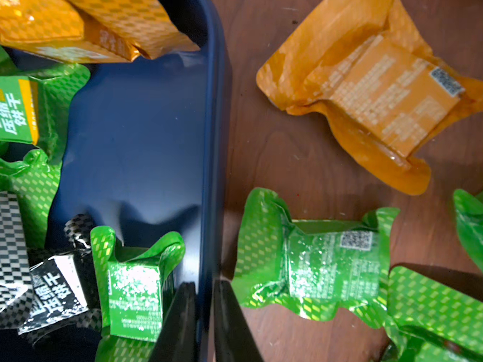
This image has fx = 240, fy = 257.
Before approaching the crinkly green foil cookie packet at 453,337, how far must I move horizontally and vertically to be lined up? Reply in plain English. Move the gripper 4.5 in right and 1.3 in down.
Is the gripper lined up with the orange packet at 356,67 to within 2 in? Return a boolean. False
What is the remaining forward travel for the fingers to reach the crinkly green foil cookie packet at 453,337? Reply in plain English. 0.2 in or so.
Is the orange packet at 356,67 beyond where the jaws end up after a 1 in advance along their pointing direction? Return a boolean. True
